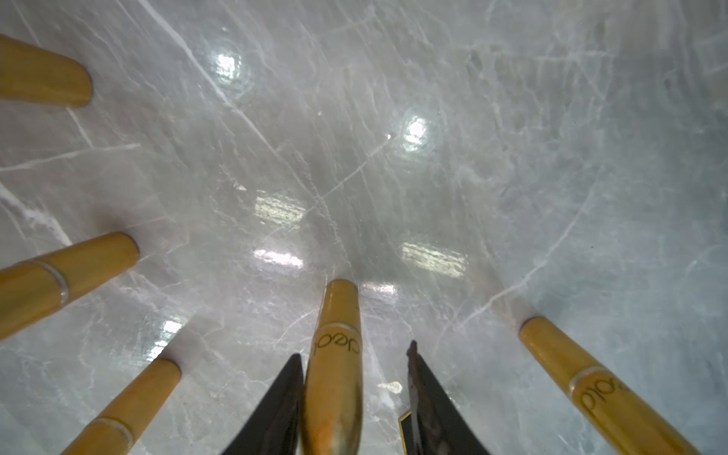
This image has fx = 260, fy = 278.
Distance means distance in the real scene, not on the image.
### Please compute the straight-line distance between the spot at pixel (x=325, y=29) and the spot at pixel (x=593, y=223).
Around 14.8cm.

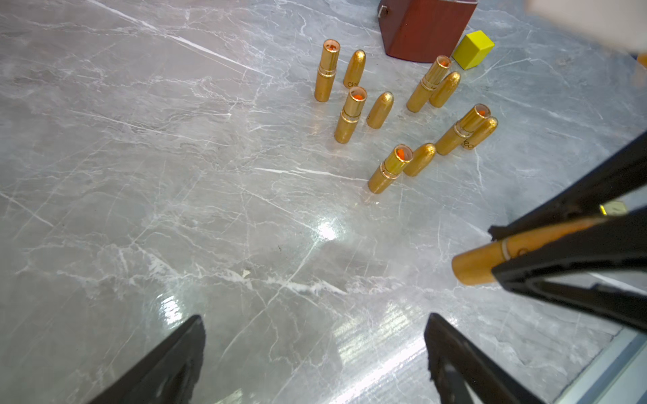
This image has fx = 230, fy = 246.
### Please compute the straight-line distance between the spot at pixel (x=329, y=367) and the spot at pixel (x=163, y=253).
Around 15.6cm.

